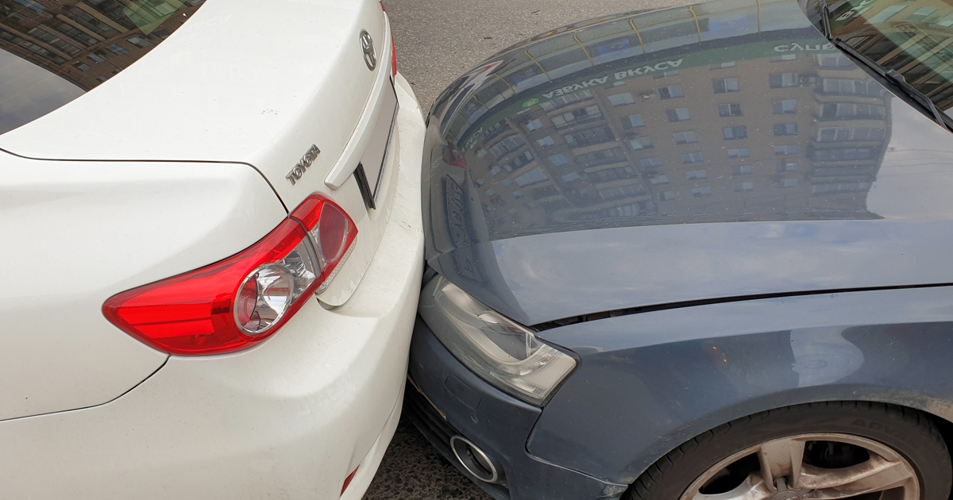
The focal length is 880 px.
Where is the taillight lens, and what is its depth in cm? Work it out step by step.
Position in the image: (240, 287)
Edge pixels: (135, 337), (356, 230)
Apparent size = sqrt((356 - 135)^2 + (337 - 230)^2) = 246 px
True size ≈ 46.2 cm
Distance = focal length * true size / apparent size = 880 * 46.2 / 246 = 165.3 cm
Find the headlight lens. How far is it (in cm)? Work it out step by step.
Position in the image: (492, 343)
Edge pixels: (422, 294), (556, 386)
Apparent size = sqrt((556 - 422)^2 + (386 - 294)^2) = 163 px
True size ≈ 36.6 cm
Distance = focal length * true size / apparent size = 880 * 36.6 / 163 = 197.6 cm
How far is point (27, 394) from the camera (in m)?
1.634
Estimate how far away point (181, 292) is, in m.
1.607
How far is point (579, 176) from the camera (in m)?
2.101
